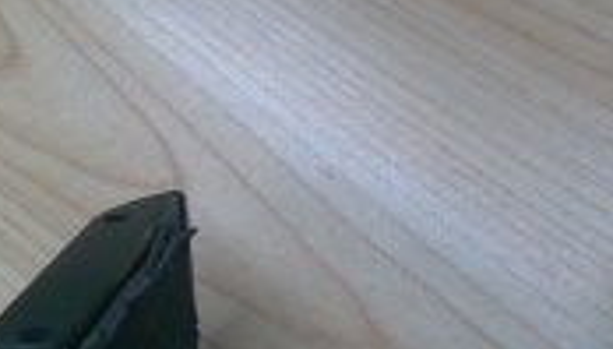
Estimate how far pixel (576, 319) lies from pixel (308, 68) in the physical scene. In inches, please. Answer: About 2.3 in.
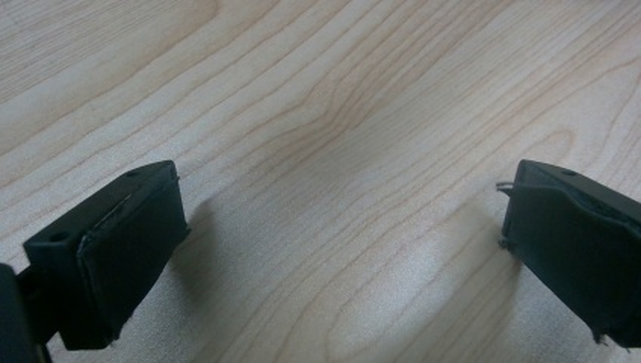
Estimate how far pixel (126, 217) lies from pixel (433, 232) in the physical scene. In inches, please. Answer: About 3.1 in.
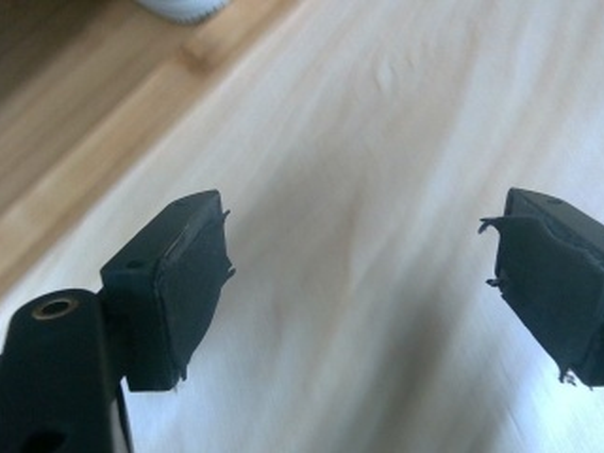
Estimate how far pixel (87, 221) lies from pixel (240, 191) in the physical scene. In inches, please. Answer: About 2.5 in.
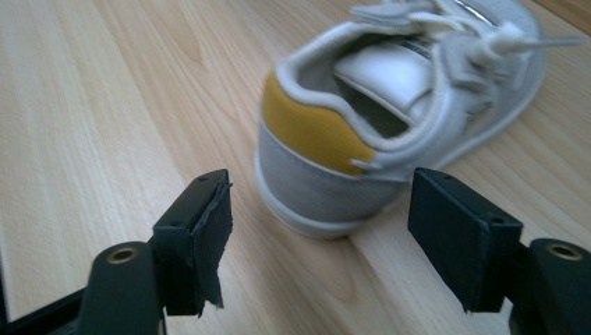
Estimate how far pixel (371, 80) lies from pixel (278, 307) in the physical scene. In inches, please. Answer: About 3.8 in.
